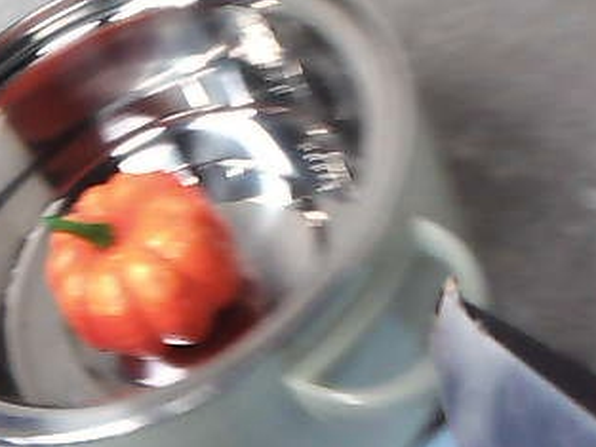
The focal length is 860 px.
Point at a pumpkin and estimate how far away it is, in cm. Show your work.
Pixel: (143, 261)
Endpoints: (62, 313), (223, 222)
Size in pixels = √((223 - 62)² + (313 - 222)²) = 185 px
Physical size ≈ 7.6 cm
Depth = focal length × physical size / size in pixels = 860 × 7.6 / 185 = 35.3 cm
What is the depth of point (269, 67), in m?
0.395
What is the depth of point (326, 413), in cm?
26.3
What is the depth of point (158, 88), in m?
0.429
